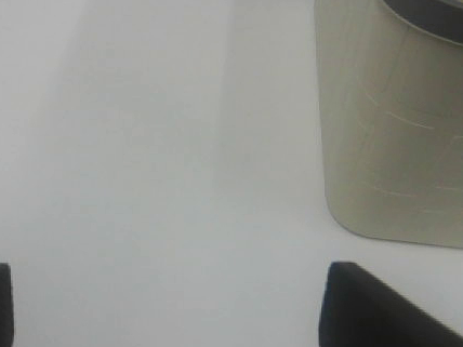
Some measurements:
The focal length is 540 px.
(1) State the distance between the gripper fingertips and the beige bin located at (x=415, y=115).
a. 460 millimeters
b. 221 millimeters
Solution: b
